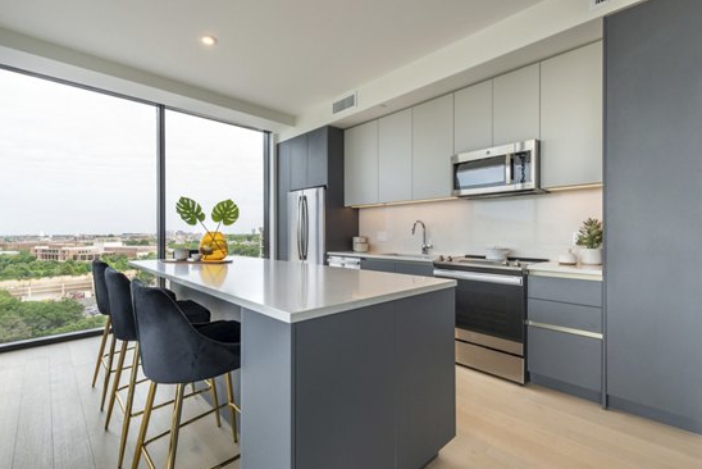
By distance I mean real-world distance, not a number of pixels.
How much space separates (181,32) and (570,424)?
13.0 ft

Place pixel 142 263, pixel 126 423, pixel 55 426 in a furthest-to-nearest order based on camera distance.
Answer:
pixel 142 263 → pixel 55 426 → pixel 126 423

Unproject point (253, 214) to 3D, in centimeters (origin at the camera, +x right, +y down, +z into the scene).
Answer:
(-148, -30, 520)

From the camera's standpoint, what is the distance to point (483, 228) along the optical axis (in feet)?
11.3

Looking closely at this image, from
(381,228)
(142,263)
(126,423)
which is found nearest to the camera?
(126,423)

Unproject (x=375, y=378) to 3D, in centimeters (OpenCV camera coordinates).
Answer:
(10, 56, 136)

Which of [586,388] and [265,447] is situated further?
[586,388]

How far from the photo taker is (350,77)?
3740 millimetres

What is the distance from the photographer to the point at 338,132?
15.1 feet

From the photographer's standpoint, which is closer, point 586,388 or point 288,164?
point 586,388

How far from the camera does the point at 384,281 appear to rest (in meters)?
1.74

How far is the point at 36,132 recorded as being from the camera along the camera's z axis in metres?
3.42

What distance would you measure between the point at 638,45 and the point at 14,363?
528 centimetres

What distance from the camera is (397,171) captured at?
3920mm

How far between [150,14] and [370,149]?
2.50 metres

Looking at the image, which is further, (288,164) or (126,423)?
(288,164)

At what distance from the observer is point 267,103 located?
449cm

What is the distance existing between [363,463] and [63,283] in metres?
3.82

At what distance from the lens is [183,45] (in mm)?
3053

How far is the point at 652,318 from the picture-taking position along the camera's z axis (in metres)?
2.06

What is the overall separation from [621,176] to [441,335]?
5.18ft

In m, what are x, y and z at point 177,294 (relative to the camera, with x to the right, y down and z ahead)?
(-1.41, 0.48, 2.81)

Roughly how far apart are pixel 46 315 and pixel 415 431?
3941 mm
